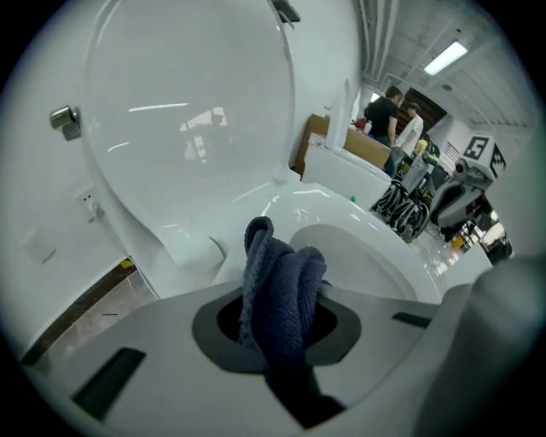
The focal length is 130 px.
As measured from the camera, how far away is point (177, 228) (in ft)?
0.428

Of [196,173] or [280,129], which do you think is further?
[280,129]

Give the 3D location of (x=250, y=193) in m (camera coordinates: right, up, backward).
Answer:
(-0.040, 0.041, -0.235)

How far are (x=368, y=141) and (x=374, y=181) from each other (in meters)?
0.493

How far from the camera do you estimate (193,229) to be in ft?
0.479

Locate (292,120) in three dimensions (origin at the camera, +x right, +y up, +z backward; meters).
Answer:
(0.048, 0.226, -0.264)

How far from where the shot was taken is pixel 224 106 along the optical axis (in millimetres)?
129

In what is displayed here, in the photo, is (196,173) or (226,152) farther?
(226,152)

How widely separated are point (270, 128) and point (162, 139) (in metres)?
0.194

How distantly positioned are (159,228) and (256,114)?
0.706 feet

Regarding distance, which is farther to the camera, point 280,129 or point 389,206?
point 389,206

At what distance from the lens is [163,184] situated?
10.6cm

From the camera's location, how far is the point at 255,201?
222mm

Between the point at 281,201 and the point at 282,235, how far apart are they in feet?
0.218

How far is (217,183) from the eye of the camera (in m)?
0.168

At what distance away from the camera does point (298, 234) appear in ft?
0.781

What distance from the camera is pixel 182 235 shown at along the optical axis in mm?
133

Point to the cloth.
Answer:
(281, 290)
